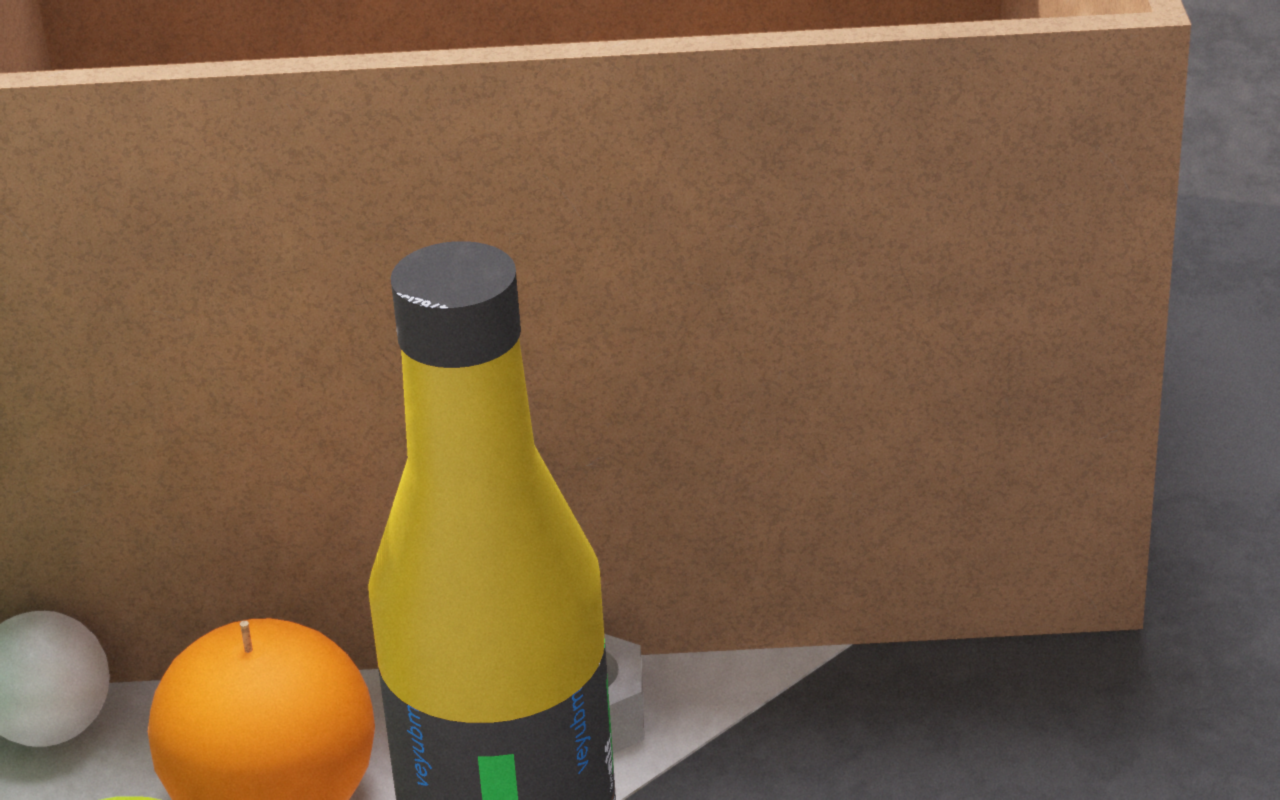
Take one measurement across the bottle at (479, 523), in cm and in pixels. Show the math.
True size ~ 4.8 cm
Endpoints: (384, 531), (574, 517)
Size in pixels = sqrt((574 - 384)**2 + (531 - 517)**2) = 191 px
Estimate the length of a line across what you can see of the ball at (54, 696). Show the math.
True size ~ 4.1 cm
Endpoints: (54, 612), (54, 744)
Size in pixels = 744 - 612 = 132 px
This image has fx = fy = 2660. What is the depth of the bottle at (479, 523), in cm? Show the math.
Depth = focal length * true size / size in pixels = 2660 * 4.8 / 191 = 66.8 cm
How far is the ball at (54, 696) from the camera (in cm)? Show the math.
Depth = focal length * true size / size in pixels = 2660 * 4.1 / 132 = 82.6 cm
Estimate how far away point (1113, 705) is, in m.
0.844
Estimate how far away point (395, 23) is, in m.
1.063
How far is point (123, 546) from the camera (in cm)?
84.3
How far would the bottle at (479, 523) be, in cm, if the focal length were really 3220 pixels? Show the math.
Depth = focal length * true size / size in pixels = 3220 * 4.8 / 191 = 80.9 cm
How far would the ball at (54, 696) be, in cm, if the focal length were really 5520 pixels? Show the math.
Depth = focal length * true size / size in pixels = 5520 * 4.1 / 132 = 171.5 cm
